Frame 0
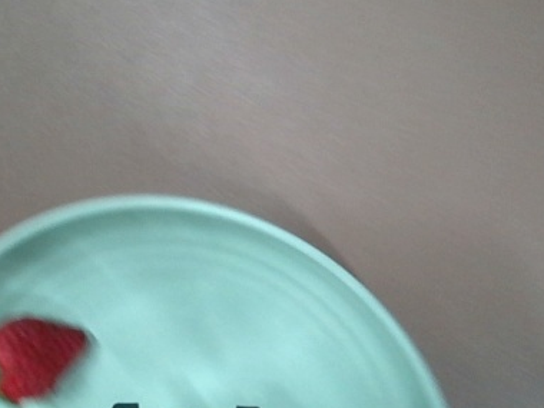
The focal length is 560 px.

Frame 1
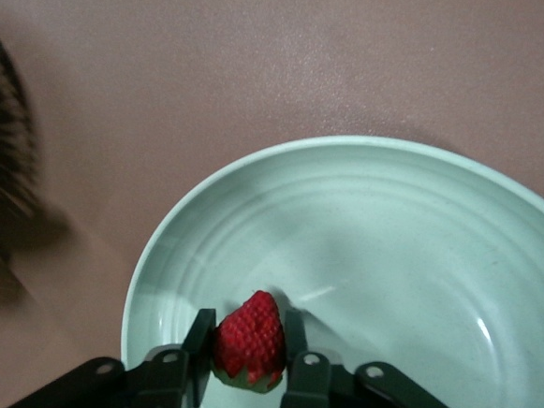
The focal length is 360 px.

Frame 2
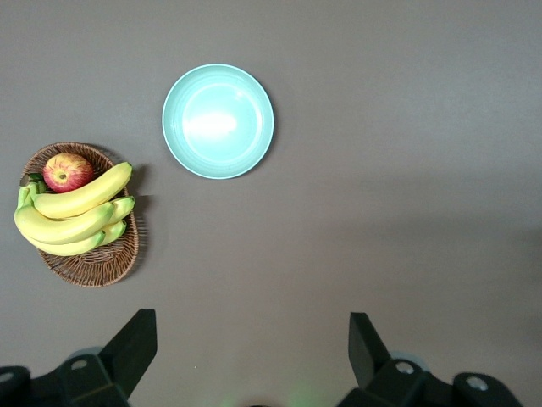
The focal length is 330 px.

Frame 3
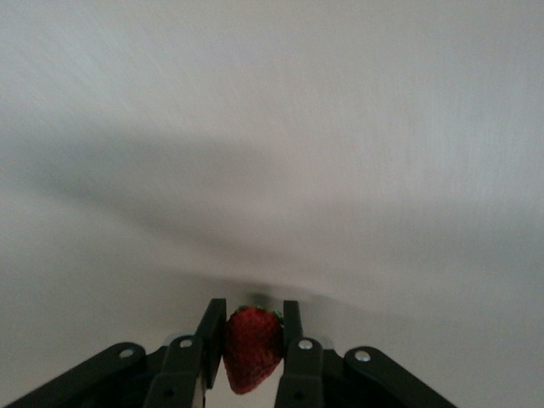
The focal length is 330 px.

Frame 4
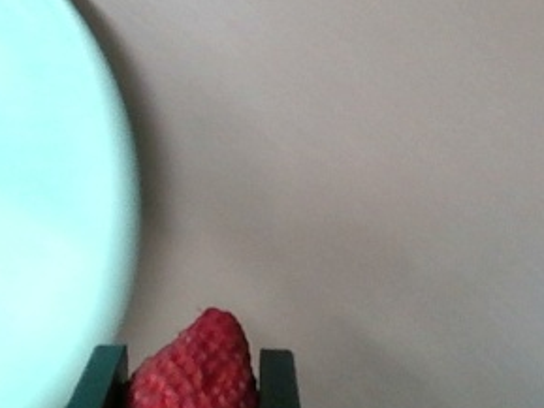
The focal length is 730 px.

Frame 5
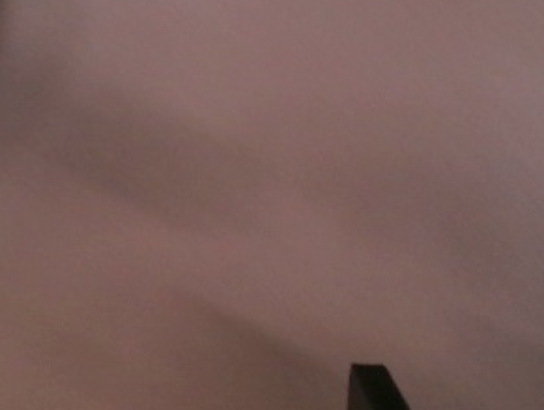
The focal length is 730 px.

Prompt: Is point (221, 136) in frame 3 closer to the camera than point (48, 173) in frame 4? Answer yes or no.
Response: yes

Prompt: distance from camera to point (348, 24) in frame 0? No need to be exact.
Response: about 200 millimetres

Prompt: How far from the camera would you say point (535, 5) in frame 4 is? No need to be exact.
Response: about 223 millimetres

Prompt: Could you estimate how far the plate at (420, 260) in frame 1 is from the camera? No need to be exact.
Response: about 142 millimetres

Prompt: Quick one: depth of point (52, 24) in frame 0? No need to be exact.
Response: about 208 millimetres

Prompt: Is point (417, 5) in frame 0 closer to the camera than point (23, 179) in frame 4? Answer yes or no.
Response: yes

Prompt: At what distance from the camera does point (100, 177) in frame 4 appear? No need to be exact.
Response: about 225 millimetres

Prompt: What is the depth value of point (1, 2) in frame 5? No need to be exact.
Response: about 243 millimetres

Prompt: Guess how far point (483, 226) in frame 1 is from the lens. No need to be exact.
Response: about 130 millimetres

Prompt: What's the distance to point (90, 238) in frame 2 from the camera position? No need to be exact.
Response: about 571 millimetres

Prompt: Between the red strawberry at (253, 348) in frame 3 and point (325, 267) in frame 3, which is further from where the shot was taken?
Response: point (325, 267) in frame 3

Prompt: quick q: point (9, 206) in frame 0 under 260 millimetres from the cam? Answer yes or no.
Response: yes

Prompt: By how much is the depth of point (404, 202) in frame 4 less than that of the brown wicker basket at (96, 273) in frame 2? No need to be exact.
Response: 412 millimetres

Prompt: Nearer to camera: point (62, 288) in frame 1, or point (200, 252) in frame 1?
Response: point (200, 252) in frame 1

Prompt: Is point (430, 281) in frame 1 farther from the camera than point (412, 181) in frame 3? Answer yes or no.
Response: no

